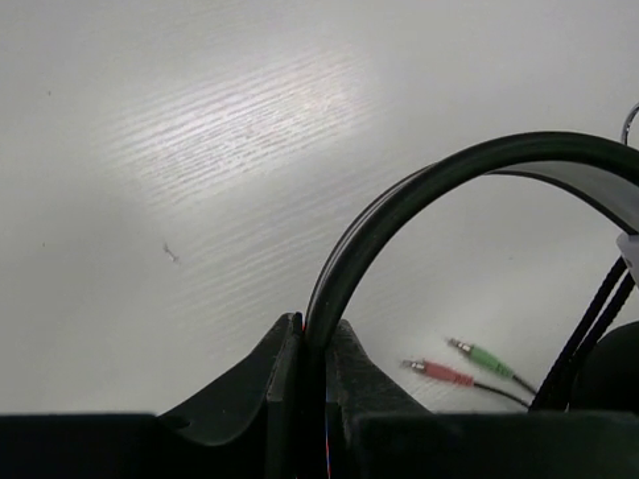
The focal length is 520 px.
### What distance separates the point at (66,17) from the camera?
[a] 768 millimeters
[b] 467 millimeters
[c] 284 millimeters
[c]

### Guess how far the point at (367,44) is from the lens.
[a] 333 millimeters
[b] 191 millimeters
[a]

### Tell which is farther away: the point at (283,379) or the point at (452,242).
[a] the point at (452,242)
[b] the point at (283,379)
[a]

### Is the point at (354,161) nearer to the camera than the point at (527,27), or the other way round?
[a] the point at (527,27)
[b] the point at (354,161)
[b]

### How much distance separates the camera from the point at (70,11)?
[a] 285 millimeters
[b] 613 millimeters
[a]

